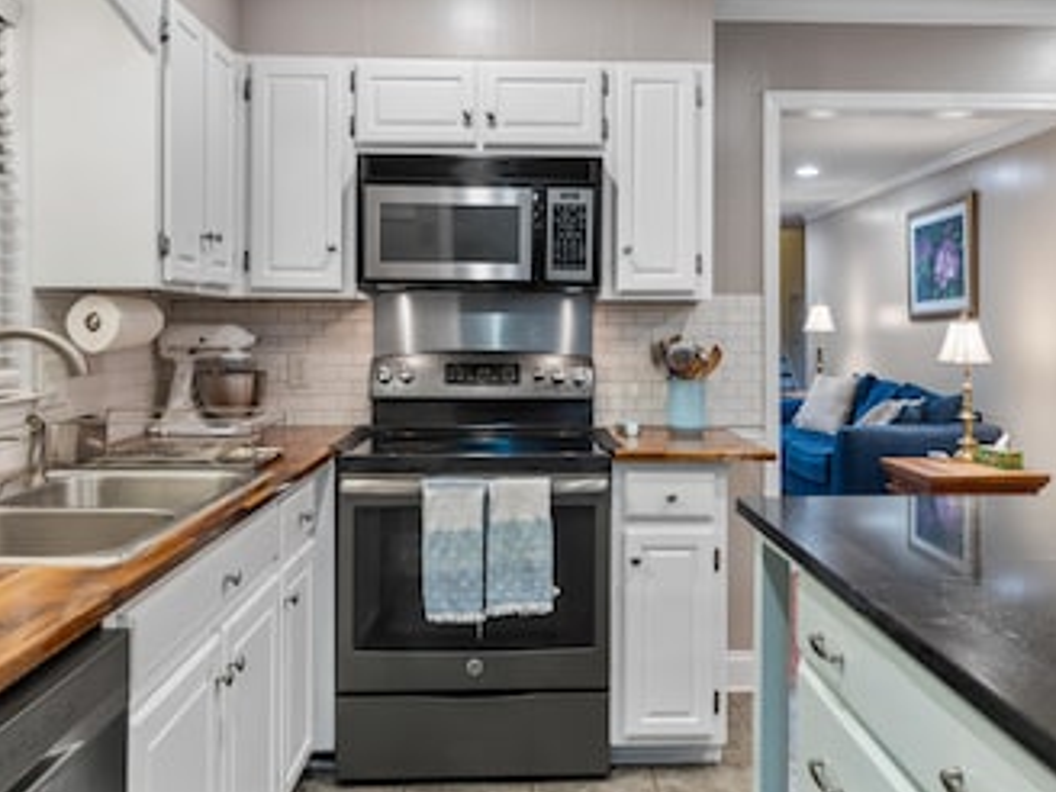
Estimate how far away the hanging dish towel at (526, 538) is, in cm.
262.9
